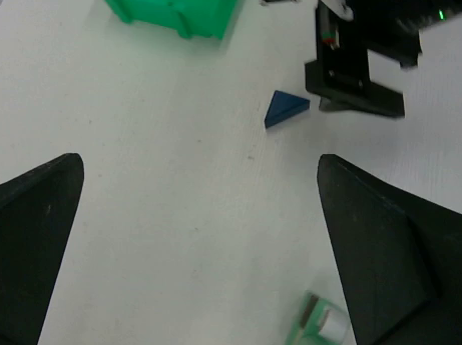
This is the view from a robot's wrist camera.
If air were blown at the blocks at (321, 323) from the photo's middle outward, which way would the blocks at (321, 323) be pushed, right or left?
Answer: Right.
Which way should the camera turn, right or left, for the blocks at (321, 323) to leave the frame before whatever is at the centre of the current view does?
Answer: Left.
